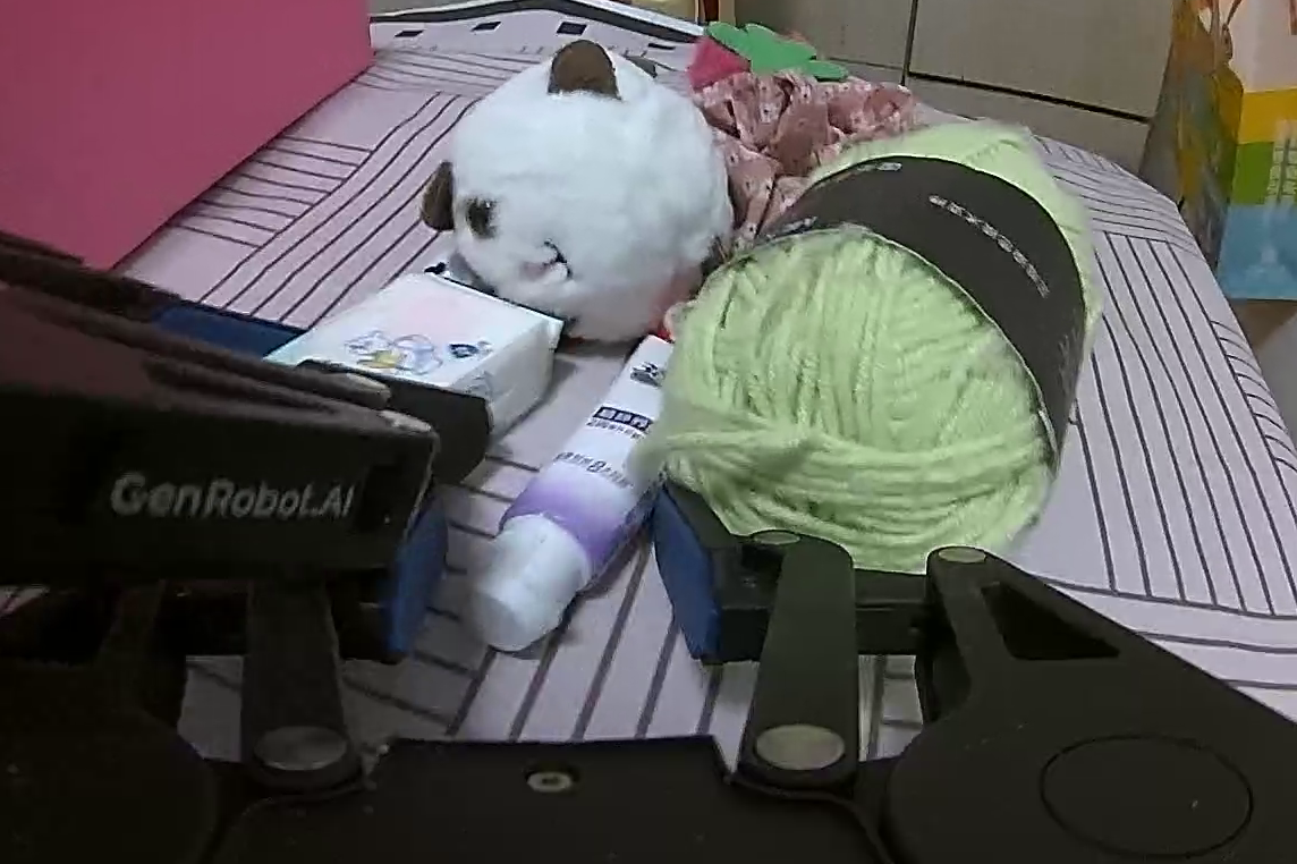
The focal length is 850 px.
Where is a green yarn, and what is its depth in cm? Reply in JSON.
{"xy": [876, 367], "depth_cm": 12.5}
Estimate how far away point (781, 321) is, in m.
0.136
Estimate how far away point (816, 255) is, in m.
0.137
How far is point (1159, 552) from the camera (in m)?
0.155
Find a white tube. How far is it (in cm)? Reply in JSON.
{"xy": [576, 515], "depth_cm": 15.3}
